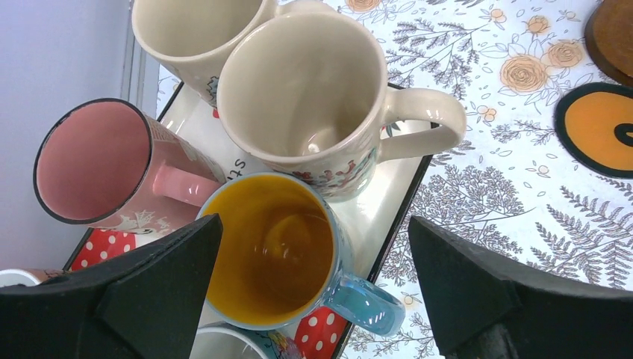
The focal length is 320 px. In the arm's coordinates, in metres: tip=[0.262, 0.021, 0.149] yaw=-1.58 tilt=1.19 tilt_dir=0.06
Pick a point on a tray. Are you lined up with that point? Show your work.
Tray: pixel (370, 215)
Going straight down, the gripper lands at: (344, 252)
Error right in the picture ≈ 0.024 m
Error up in the picture ≈ 0.031 m
Picture right, in the arm's axes = (cos(yaw), sin(yaw)) = (cos(-1.58), sin(-1.58)) = (-0.009, -1.000)
Picture up, in the arm's axes = (-sin(yaw), cos(yaw)) = (1.000, -0.009)
Move = error right × picture right + error up × picture up = 0.024 × (-0.009, -1.000) + 0.031 × (1.000, -0.009) = (0.031, -0.024) m
Goal = tip + move = (0.262, 0.021) + (0.031, -0.024) = (0.293, -0.003) m
Distance to move = √(0.031² + (-0.024)²) = 0.039 m
Lined up (within 0.02 m)? 0.039 ≥ 0.02, so no
